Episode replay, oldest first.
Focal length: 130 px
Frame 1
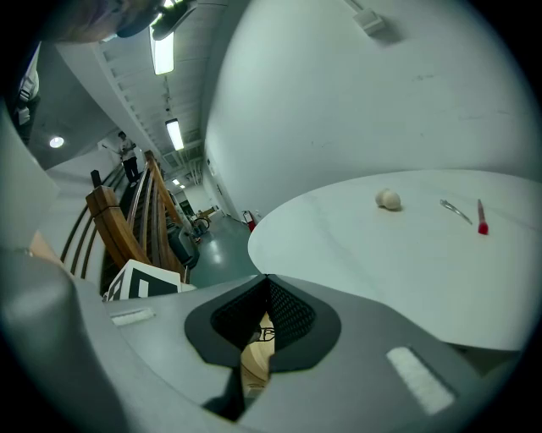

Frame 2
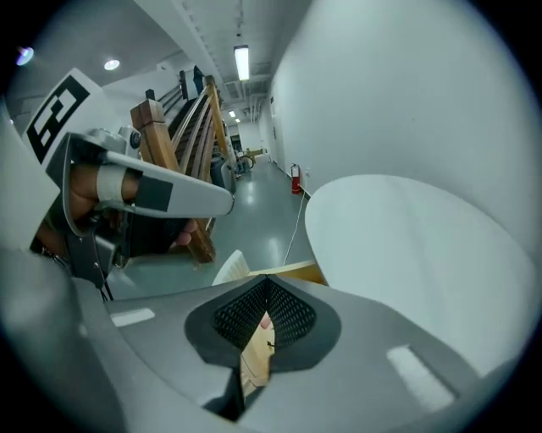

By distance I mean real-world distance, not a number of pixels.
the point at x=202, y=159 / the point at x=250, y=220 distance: 1.09 m.
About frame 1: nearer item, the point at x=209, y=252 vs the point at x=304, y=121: The point at x=304, y=121.
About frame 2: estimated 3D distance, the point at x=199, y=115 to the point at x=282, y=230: 1.81 m.
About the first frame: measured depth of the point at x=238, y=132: 1.21 m.
